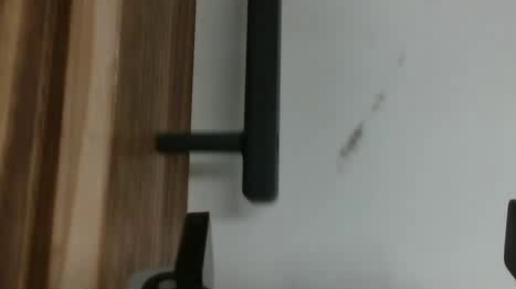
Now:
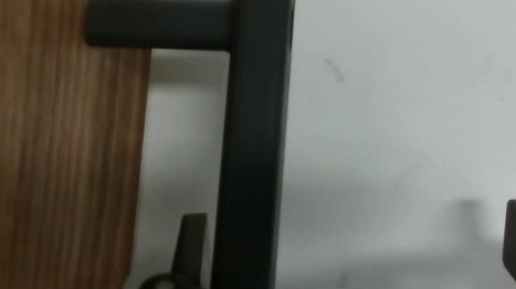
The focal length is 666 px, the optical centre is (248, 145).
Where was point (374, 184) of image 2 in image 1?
[413, 3]
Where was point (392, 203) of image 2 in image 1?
[425, 12]
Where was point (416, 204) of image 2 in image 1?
[440, 11]
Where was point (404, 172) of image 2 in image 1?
out of view
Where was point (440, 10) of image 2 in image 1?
out of view
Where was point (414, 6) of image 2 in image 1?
out of view
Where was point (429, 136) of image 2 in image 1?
out of view
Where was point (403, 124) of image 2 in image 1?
out of view
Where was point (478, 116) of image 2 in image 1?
out of view
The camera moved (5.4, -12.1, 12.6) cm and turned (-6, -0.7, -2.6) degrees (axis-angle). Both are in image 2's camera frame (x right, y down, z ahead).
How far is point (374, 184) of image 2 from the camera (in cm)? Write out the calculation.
Match in image 1: (413, 3)
Lens distortion: small
With the camera's turn undone = (413, 3) rotated by (6, 0.7, 2.6) degrees = (435, -64)
Parallax in y = -64 − 184 = -248 px
Pixels from centre = -64 − 145 = -209 px
Depth = (focal length × move down − pixels from centre × move ahead) ÷ parallax = (666 × (-12.1) − (-209) × 12.6) ÷ (-248) = (-8058.6 − (-2633.4)) ÷ (-248) = -5425.2 ÷ (-248) = 21.9 cm
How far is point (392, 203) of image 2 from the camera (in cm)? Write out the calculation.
Match in image 1: (425, 12)
Lens distortion: small
With the camera's turn undone = (425, 12) rotated by (6, 0.7, 2.6) degrees = (446, -54)
Parallax in y = -54 − 203 = -257 px
Pixels from centre = -54 − 145 = -199 px
Depth = (focal length × move down − pixels from centre × move ahead) ÷ parallax = (666 × (-12.1) − (-199) × 12.6) ÷ (-257) = (-8058.6 − (-2507.4)) ÷ (-257) = -5551.2 ÷ (-257) = 21.6 cm
